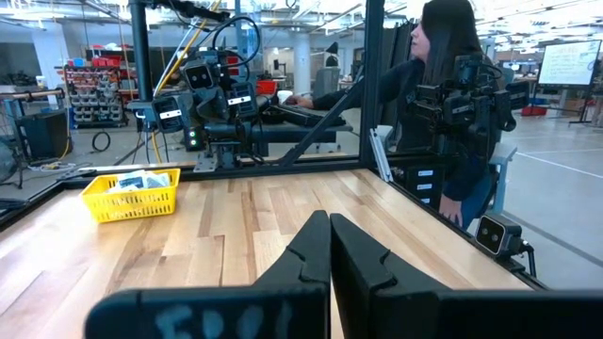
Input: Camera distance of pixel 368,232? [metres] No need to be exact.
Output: 0.4 m.
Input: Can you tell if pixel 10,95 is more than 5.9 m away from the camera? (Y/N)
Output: N.
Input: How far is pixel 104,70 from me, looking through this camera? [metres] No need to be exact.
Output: 3.3 m.
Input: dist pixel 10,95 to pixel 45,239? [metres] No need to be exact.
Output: 3.5 m.
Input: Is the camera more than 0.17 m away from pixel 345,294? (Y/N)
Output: N.
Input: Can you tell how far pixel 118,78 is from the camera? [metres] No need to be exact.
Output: 3.4 m.
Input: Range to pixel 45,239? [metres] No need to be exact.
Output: 0.4 m.
